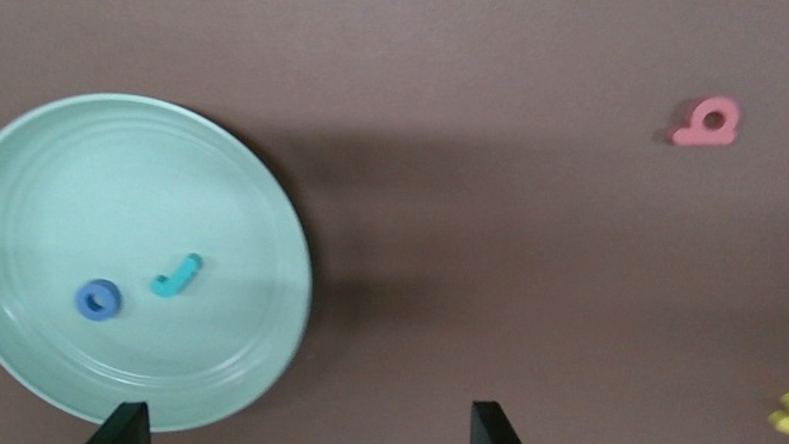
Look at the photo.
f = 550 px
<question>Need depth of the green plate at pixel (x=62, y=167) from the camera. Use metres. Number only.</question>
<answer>0.301</answer>
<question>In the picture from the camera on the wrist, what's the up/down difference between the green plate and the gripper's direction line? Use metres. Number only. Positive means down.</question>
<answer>-0.072</answer>
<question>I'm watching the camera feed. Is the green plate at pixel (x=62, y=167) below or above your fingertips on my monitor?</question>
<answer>above</answer>
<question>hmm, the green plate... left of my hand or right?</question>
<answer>left</answer>
